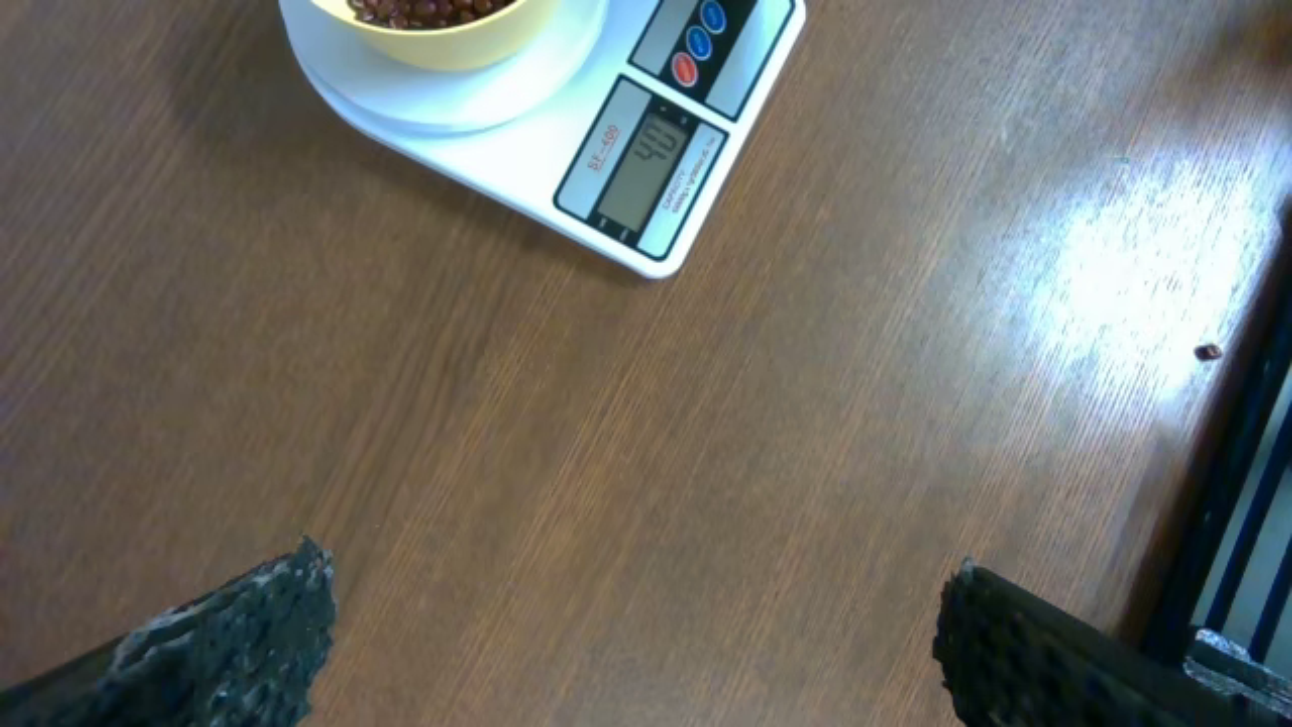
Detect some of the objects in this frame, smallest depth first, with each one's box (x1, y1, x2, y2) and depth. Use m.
1. yellow bowl: [311, 0, 561, 71], 0.244 m
2. black metal frame: [1143, 250, 1292, 666], 0.280 m
3. white digital kitchen scale: [281, 0, 805, 279], 0.289 m

